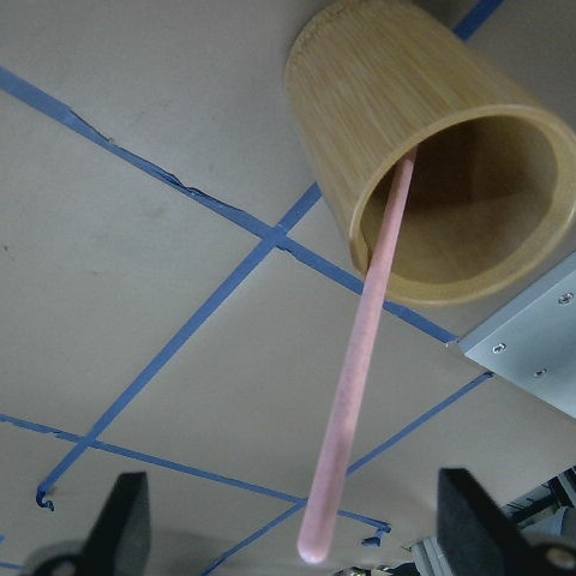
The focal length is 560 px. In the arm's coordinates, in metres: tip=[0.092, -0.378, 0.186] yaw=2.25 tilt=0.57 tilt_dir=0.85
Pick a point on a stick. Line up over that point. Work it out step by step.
Stick: at (315, 539)
Spot straight below the gripper: (290, 489)
Error right in the image ~ 0.004 m
Error up in the image ~ 0.000 m
Image right, in the arm's axes = (cos(yaw), sin(yaw)) = (cos(2.25), sin(2.25)) = (-0.628, 0.778)
Image up, in the arm's axes = (-sin(yaw), cos(yaw)) = (-0.778, -0.628)
Move = error right * image right + error up * image up = 0.004 * (-0.628, 0.778) + 0.000 * (-0.778, -0.628) = (-0.003, 0.003) m
Goal = tip + move = (0.092, -0.378) + (-0.003, 0.003) = (0.089, -0.375) m
Distance to move = sqrt((-0.003)**2 + 0.003**2) = 0.004 m
Lined up before the move (within 0.02 m)? 0.004 < 0.02, so yes
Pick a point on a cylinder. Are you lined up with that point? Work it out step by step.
Cylinder: at (382, 83)
Spot straight below the gripper: (290, 489)
Error right in the image ~ 0.047 m
Error up in the image ~ 0.079 m
Image right, in the arm's axes = (cos(yaw), sin(yaw)) = (cos(2.25), sin(2.25)) = (-0.628, 0.778)
Image up, in the arm's axes = (-sin(yaw), cos(yaw)) = (-0.778, -0.628)
Move = error right * image right + error up * image up = 0.047 * (-0.628, 0.778) + 0.079 * (-0.778, -0.628) = (-0.091, -0.013) m
Goal = tip + move = (0.092, -0.378) + (-0.091, -0.013) = (0.001, -0.391) m
Distance to move = sqrt((-0.091)**2 + (-0.013)**2) = 0.092 m
Lined up (within 0.02 m)? 0.092 >= 0.02, so no
